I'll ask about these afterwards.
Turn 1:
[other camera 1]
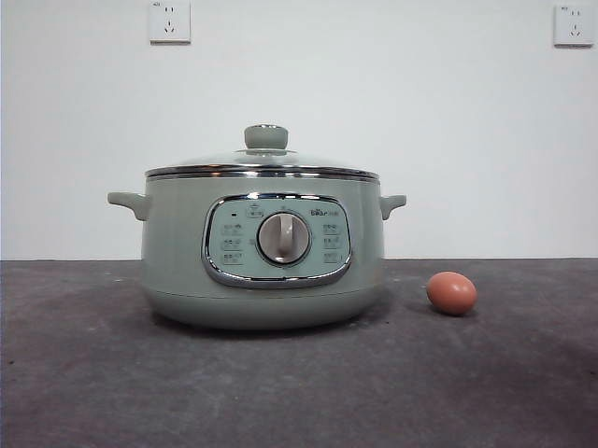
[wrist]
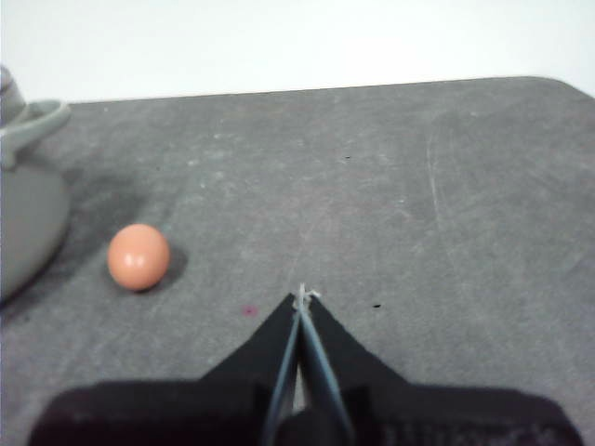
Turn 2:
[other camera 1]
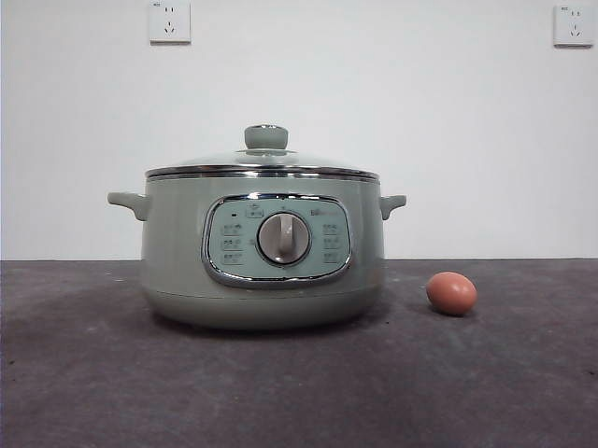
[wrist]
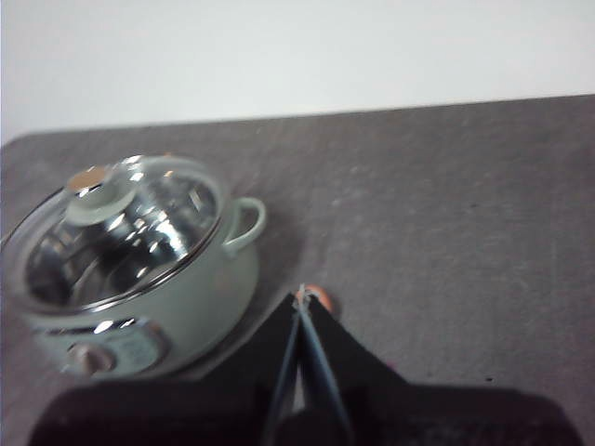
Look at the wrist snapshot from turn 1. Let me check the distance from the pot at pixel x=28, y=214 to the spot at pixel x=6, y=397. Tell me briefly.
About 12.4 cm apart.
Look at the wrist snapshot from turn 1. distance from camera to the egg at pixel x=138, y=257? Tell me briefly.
Roughly 29.8 cm.
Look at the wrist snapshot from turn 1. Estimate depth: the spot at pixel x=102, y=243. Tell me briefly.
Around 36.9 cm.
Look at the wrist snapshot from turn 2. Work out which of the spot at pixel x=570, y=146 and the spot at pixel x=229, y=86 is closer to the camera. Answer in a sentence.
The spot at pixel x=570, y=146 sits closer.
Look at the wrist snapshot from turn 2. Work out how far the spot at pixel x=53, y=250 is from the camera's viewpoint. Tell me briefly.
Maybe 44.4 cm.
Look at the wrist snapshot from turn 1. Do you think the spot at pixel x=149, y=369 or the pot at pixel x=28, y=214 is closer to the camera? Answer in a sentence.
The spot at pixel x=149, y=369 is in front.
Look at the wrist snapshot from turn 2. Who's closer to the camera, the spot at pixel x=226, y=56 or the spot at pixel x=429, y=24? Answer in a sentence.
That's the spot at pixel x=429, y=24.
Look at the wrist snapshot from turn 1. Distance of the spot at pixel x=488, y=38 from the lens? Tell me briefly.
Approximately 67.1 cm.
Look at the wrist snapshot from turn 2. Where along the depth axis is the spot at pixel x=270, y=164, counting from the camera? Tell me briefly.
70.2 cm.
